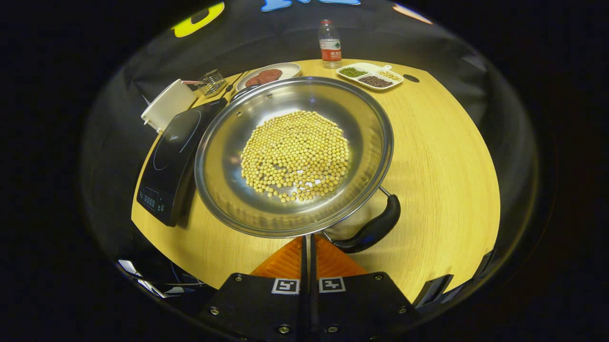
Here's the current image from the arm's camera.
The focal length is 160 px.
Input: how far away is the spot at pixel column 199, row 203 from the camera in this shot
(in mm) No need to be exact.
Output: 233 mm, roughly.
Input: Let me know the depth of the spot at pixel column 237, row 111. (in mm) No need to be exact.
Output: I'd say 224 mm.
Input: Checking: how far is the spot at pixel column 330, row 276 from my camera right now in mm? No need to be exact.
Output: Roughly 75 mm from the viewpoint.
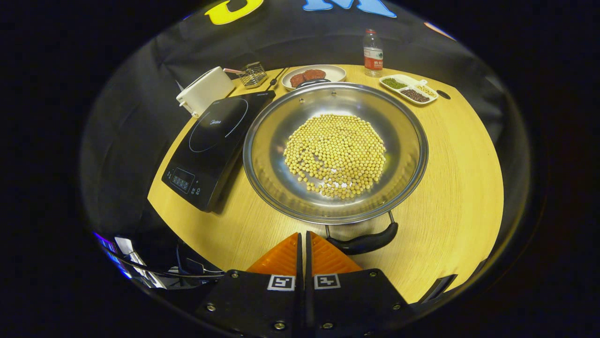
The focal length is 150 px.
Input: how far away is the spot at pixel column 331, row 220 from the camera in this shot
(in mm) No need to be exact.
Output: 150 mm, roughly.
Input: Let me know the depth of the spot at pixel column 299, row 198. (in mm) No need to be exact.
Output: I'd say 210 mm.
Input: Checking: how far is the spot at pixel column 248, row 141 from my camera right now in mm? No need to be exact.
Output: Roughly 223 mm from the viewpoint.
